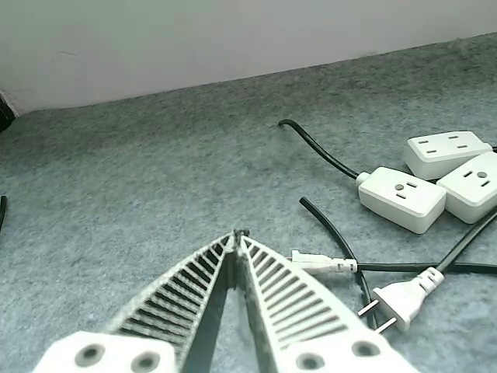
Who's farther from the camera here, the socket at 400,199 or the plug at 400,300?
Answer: the socket
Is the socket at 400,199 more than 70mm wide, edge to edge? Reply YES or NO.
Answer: NO
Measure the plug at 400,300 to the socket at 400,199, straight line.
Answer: 6.7cm
